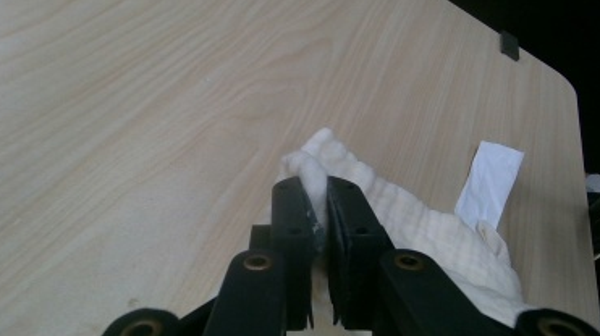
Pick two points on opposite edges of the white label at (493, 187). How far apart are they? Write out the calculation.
True span ≈ 3.0 cm
Opposite edges: (467, 178), (508, 193)
Span in pixels = sqrt((508 - 467)^2 + (193 - 178)^2) = 44 px
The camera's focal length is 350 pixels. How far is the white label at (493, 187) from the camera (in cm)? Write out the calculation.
Depth = focal length * true span / span in pixels = 350 * 3.0 / 44 = 23.9 cm
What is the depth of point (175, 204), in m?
0.163
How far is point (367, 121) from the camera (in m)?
0.235
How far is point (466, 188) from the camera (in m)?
0.234
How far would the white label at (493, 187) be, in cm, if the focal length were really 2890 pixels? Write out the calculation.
Depth = focal length * true span / span in pixels = 2890 * 3.0 / 44 = 197.0 cm
